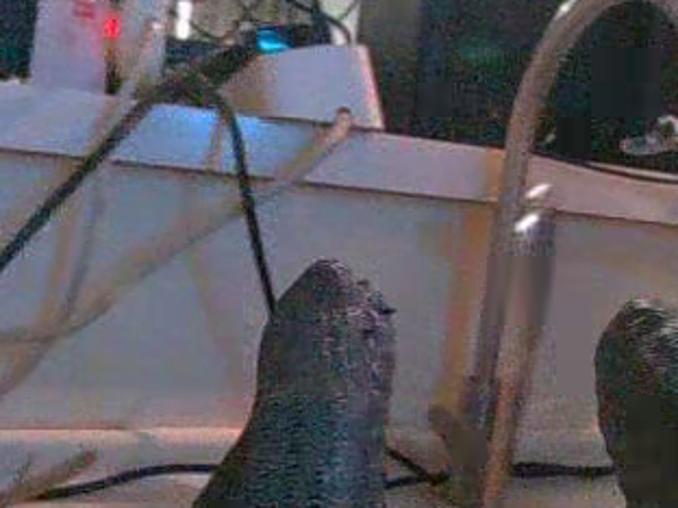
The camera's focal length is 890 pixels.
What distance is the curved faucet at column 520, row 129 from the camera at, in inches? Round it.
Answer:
21 in
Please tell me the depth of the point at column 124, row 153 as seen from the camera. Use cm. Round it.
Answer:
50 cm
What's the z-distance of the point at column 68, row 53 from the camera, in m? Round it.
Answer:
0.54 m
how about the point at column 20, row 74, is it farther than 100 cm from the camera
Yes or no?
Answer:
no
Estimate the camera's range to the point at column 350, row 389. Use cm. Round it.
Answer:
8 cm
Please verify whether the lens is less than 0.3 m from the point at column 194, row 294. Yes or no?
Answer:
no
